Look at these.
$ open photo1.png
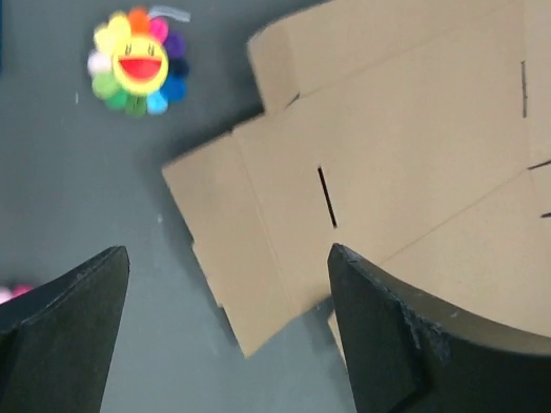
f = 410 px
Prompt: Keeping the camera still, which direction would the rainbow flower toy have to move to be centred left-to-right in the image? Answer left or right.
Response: Right

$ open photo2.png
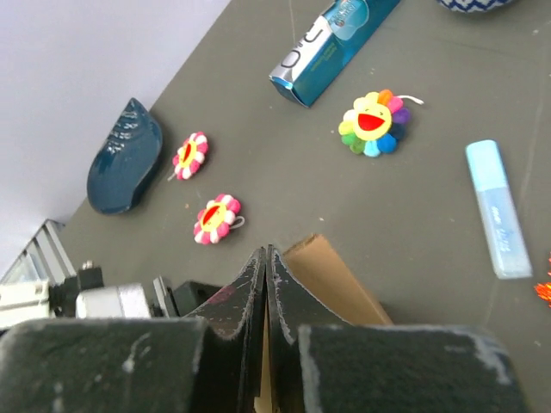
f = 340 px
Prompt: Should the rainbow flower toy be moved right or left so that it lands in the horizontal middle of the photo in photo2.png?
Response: Left

